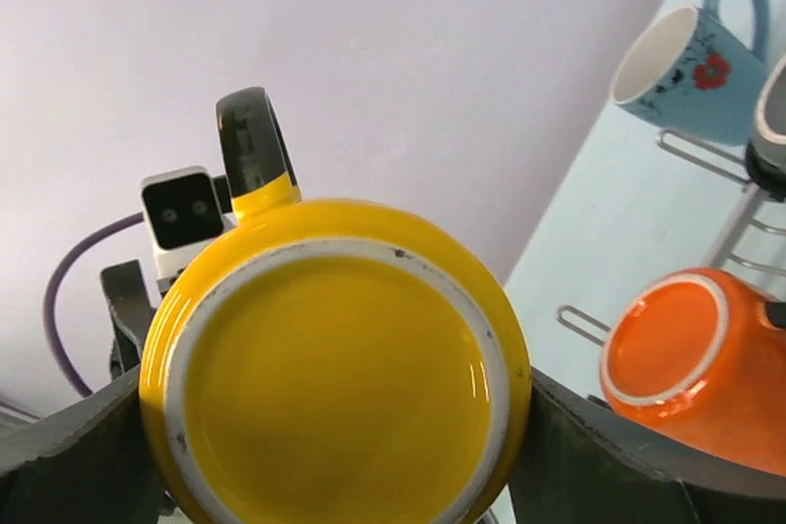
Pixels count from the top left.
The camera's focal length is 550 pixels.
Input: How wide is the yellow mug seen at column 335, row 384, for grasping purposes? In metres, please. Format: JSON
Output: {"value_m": 0.079}
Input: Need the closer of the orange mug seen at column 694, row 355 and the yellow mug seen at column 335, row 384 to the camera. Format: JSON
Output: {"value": "yellow mug"}
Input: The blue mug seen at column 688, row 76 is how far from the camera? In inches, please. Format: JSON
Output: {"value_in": 15.7}
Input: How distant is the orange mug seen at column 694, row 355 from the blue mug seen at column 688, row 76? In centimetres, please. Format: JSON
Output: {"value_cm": 26.7}
